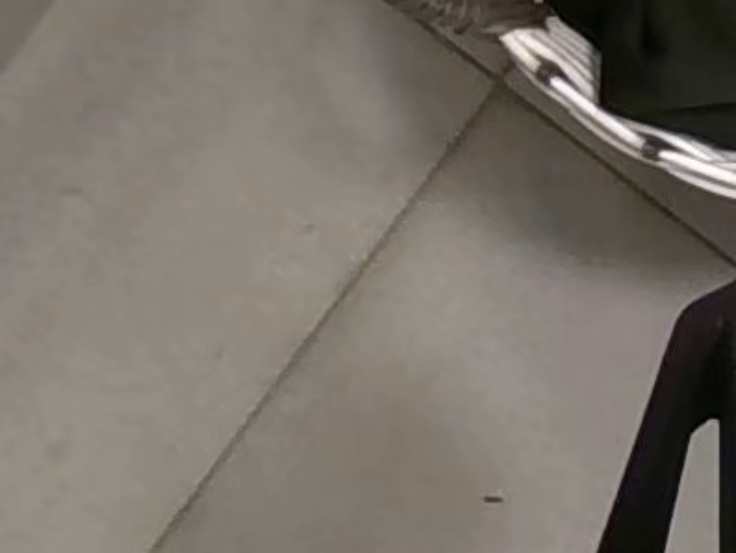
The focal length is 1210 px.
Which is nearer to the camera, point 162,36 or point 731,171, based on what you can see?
point 731,171

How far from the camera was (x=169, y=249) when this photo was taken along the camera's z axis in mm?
780

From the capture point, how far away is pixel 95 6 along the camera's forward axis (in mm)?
785

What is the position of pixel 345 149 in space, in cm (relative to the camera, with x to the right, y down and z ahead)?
(-0.9, -7.5, 75.6)

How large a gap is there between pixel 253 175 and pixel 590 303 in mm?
215

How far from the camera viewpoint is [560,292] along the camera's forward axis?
2.396ft

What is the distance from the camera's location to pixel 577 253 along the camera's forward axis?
28.66 inches

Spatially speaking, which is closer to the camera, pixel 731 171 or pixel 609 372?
pixel 731 171

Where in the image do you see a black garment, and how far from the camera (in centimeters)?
(697,21), 38.2 centimeters

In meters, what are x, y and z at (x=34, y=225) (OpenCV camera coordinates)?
(-0.190, -0.029, 0.797)

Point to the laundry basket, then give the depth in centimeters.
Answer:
(640, 141), 39.3 centimeters

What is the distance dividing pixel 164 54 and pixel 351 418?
241mm

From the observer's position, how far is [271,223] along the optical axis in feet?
2.514

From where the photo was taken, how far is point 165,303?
782mm

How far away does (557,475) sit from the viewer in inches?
28.84

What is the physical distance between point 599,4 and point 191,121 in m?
0.395

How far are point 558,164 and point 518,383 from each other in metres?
0.134

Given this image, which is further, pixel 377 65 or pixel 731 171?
pixel 377 65

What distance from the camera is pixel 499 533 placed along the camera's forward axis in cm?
74.1
